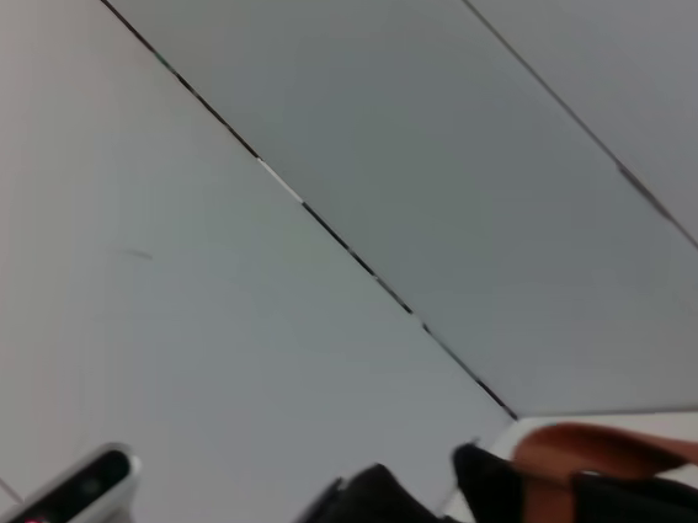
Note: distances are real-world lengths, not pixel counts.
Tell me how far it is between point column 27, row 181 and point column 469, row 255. about 45.6 cm
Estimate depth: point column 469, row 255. about 70.7 cm
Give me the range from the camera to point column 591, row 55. about 46.0 cm
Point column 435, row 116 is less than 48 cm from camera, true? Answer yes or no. no
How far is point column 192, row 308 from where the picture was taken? about 79.6 cm
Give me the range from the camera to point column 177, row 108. about 83.1 cm
